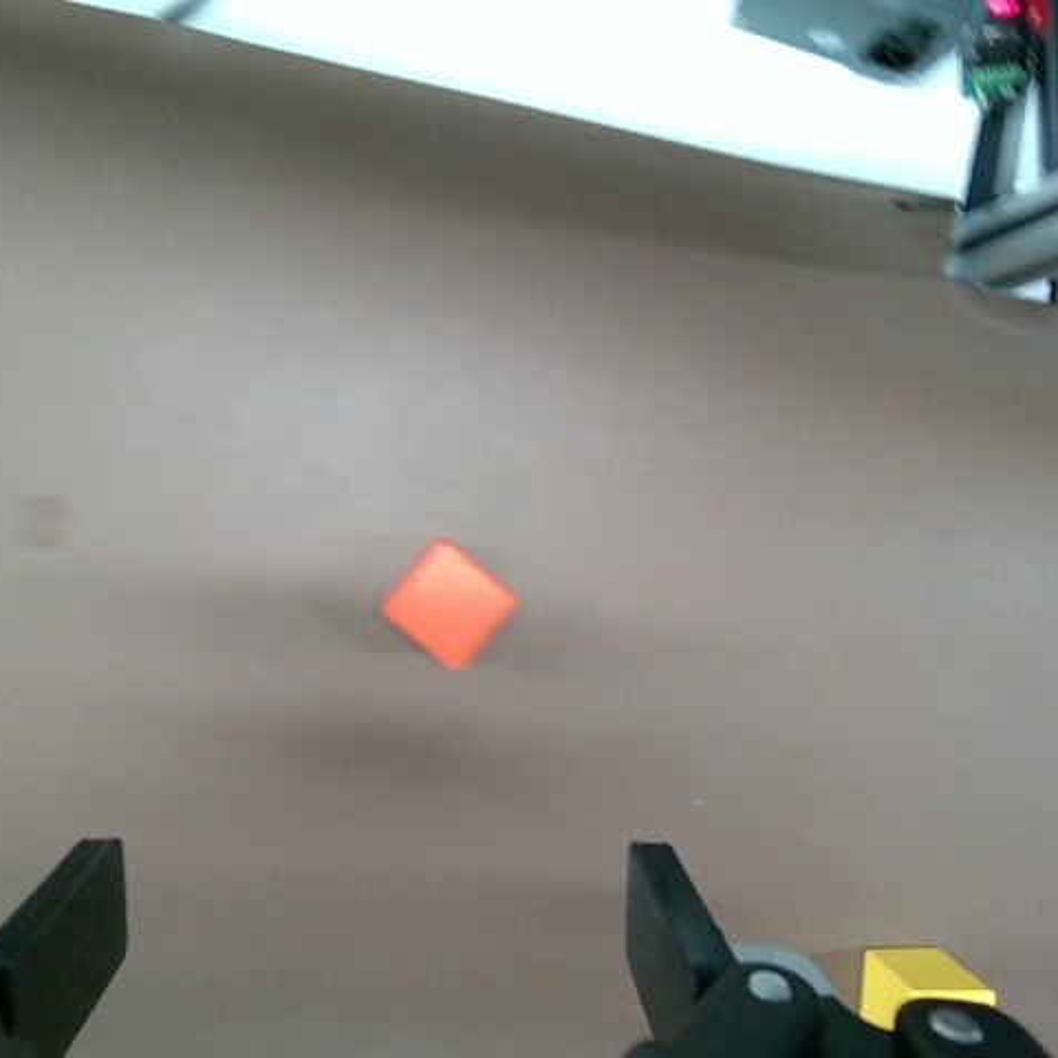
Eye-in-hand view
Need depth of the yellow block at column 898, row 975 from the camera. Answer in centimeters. 49.2 cm
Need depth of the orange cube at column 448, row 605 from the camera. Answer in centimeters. 44.3 cm
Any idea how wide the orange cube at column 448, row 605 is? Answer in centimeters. 5.4 cm
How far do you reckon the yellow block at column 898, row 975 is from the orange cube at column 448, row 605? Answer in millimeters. 346 mm
